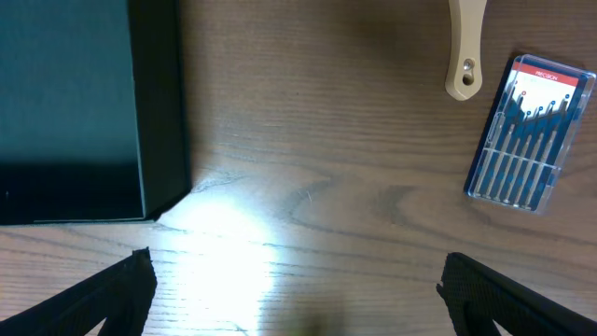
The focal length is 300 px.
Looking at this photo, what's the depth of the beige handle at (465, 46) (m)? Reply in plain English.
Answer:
Around 0.251 m.
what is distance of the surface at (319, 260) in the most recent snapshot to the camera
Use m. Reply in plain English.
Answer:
Around 0.294 m.
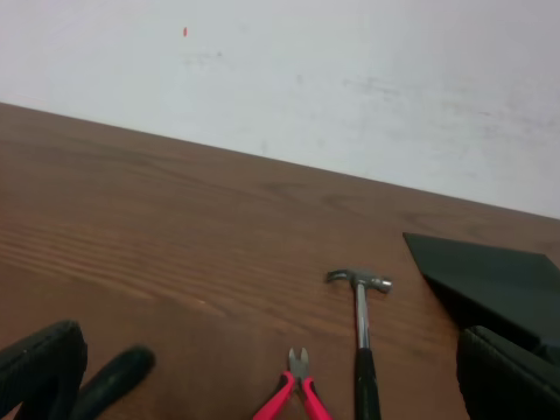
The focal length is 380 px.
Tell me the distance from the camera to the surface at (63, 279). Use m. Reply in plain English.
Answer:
It's about 0.319 m away.
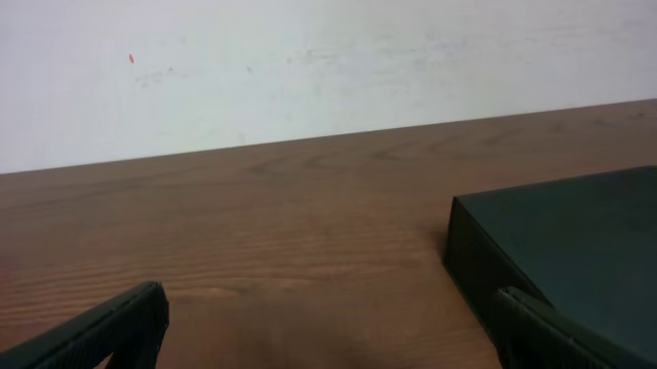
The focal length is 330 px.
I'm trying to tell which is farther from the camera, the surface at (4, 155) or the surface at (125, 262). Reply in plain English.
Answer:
It would be the surface at (4, 155).
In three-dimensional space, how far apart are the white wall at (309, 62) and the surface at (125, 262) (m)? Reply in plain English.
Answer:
That's roughly 0.388 m.
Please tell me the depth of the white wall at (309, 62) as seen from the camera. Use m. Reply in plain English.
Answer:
The depth is 0.543 m.
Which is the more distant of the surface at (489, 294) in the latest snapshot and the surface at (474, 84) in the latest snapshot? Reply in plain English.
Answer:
It's the surface at (474, 84) in the latest snapshot.
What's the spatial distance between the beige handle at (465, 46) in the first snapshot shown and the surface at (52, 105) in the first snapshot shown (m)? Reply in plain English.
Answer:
About 0.360 m, straight-line.
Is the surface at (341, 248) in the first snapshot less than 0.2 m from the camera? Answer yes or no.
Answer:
No
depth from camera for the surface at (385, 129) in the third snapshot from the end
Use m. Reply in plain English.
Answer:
0.276 m, roughly.
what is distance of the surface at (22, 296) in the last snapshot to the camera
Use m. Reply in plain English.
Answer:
Roughly 0.330 m.
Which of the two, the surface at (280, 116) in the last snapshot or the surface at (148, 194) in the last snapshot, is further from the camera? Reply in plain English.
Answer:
That's the surface at (280, 116) in the last snapshot.
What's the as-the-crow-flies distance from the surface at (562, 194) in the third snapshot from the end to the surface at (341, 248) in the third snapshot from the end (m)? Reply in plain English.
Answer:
Estimated: 0.219 m.
